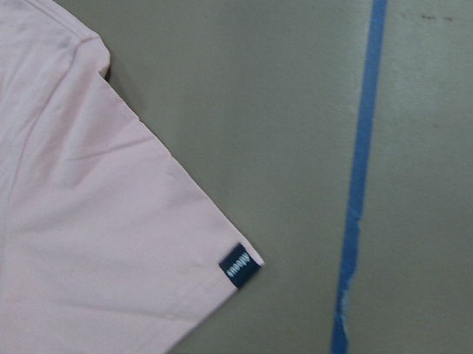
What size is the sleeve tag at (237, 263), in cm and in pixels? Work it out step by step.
Real span: about 2.1 cm
Edges: (229, 253), (250, 279)
Span in pixels = sqrt((250 - 229)^2 + (279 - 253)^2) = 33 px
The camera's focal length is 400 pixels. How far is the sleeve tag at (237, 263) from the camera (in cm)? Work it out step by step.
Distance = focal length * real span / span in pixels = 400 * 2.1 / 33 = 25.5 cm
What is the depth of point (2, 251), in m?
0.273
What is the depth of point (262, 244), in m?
0.258
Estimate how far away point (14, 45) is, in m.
0.313
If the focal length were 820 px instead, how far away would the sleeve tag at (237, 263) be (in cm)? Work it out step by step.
Distance = focal length * real span / span in pixels = 820 * 2.1 / 33 = 52.2 cm
